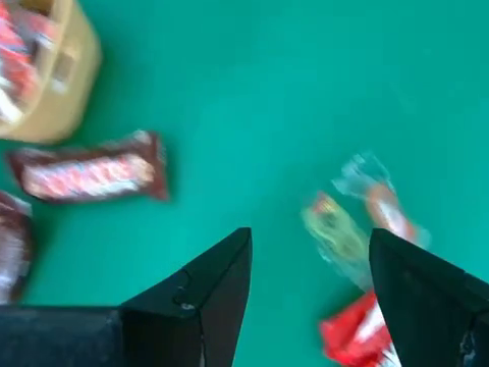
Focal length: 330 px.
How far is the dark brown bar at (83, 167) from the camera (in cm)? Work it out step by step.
True size: about 9.2 cm
Opposite edges: (13, 171), (165, 164)
Size in the image = sqrt((165 - 13)^2 + (171 - 164)^2) = 152 px
Distance = focal length * true size / size in the image = 330 * 9.2 / 152 = 20.0 cm
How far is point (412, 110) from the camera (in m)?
0.23
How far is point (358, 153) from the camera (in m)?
0.23
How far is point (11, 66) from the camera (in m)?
0.18
